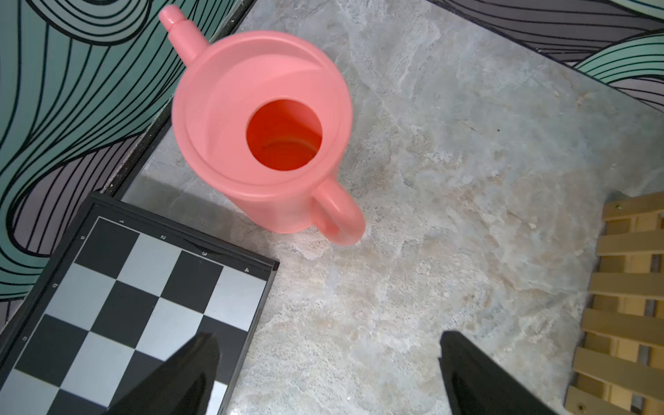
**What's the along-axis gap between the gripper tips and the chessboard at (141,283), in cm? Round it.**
Around 7 centimeters

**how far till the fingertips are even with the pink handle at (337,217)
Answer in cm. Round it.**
Around 6 centimeters

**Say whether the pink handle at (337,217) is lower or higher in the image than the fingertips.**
Higher

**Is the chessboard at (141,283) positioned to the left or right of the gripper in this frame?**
Left

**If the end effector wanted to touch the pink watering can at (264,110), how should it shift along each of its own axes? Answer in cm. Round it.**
Left: 4 centimeters, up: 8 centimeters, forward: 8 centimeters

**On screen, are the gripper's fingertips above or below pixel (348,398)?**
Above

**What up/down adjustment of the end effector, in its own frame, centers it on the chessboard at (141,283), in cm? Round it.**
Down: 4 centimeters

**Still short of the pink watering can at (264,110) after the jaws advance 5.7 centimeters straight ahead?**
Yes

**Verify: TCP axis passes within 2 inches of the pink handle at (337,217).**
Yes

